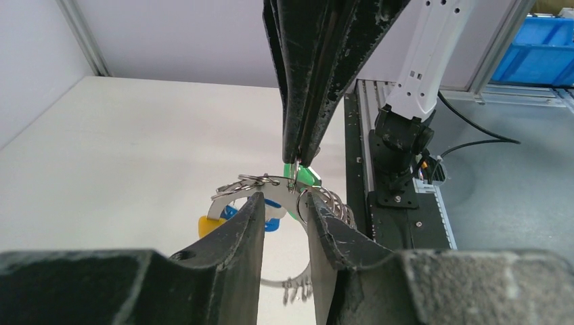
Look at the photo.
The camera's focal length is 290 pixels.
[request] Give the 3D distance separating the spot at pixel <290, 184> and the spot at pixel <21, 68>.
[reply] The distance from the spot at pixel <290, 184> to the spot at pixel <21, 68> is 30.4 in.
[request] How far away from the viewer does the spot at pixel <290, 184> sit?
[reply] Measured from the camera, the spot at pixel <290, 184> is 6.0 in away.
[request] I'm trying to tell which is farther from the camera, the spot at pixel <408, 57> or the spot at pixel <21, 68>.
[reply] Of the spot at pixel <408, 57> and the spot at pixel <21, 68>, the one with the larger depth is the spot at pixel <21, 68>.
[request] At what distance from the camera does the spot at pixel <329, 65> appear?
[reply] The depth of the spot at pixel <329, 65> is 4.2 in.
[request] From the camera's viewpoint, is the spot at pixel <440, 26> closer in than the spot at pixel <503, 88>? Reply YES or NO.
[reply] YES
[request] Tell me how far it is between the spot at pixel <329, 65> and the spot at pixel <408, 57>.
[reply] In the real scene, the spot at pixel <329, 65> and the spot at pixel <408, 57> are separated by 13.5 in, point to point.
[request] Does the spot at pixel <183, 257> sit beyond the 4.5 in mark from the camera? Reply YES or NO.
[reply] NO
